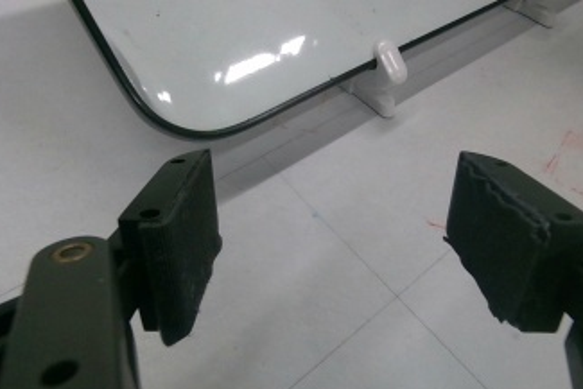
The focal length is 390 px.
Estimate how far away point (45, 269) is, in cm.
6.9
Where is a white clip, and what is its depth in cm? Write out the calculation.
Position in the image: (372, 85)
Endpoints: (368, 105), (399, 57)
Apparent size = sqrt((399 - 368)^2 + (105 - 57)^2) = 57 px
Physical size ≈ 3.1 cm
Depth = focal length * physical size / apparent size = 390 * 3.1 / 57 = 21.2 cm
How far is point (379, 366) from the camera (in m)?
0.139
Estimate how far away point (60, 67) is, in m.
0.219
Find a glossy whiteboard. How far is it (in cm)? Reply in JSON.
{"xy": [216, 60], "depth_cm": 15.5}
